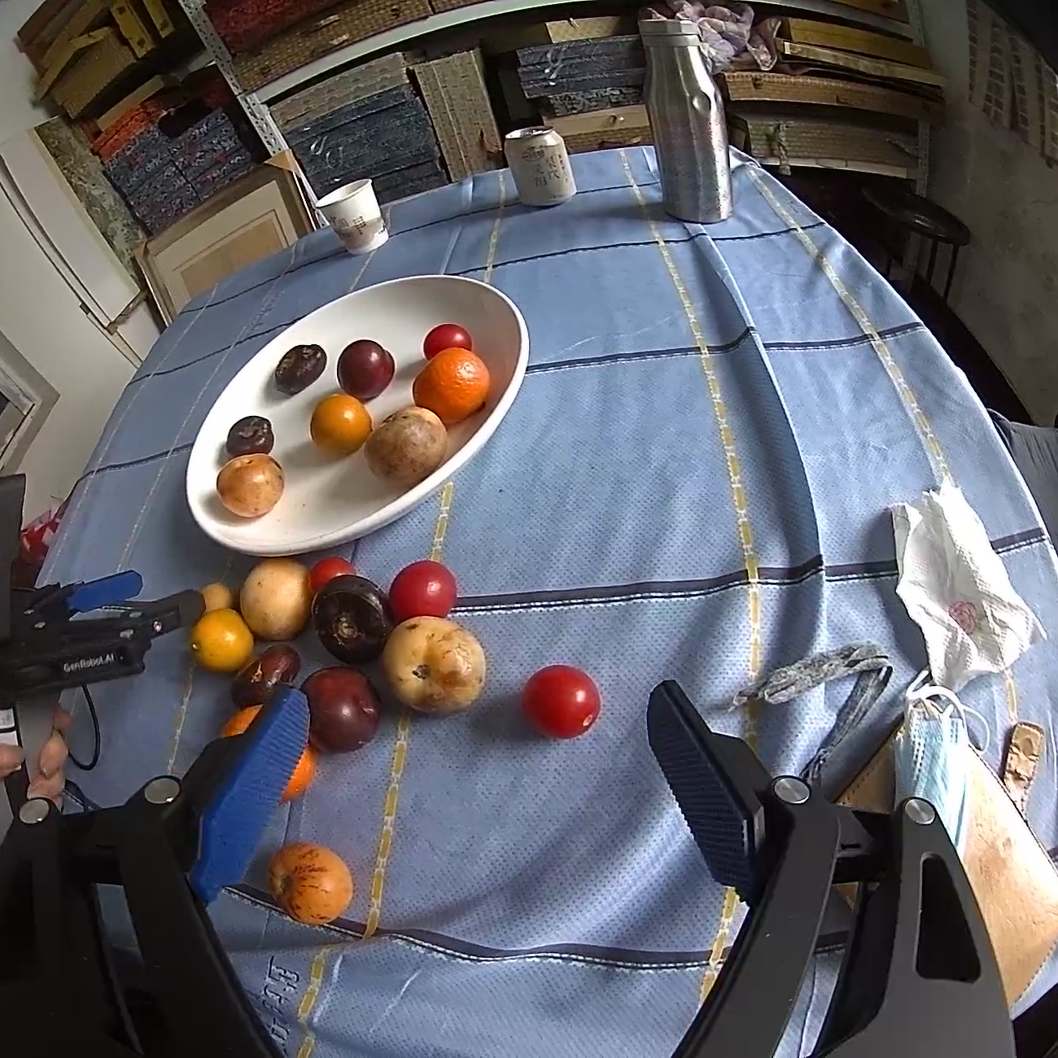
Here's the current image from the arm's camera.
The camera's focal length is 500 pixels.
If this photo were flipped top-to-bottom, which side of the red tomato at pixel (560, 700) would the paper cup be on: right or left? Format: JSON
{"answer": "left"}
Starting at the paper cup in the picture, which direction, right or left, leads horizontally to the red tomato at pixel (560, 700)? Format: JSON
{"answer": "right"}
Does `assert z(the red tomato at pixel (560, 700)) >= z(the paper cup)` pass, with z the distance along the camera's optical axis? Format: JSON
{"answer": "no"}
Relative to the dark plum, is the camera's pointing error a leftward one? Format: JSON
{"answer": "no"}
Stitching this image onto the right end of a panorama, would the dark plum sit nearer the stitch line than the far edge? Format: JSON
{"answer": "yes"}
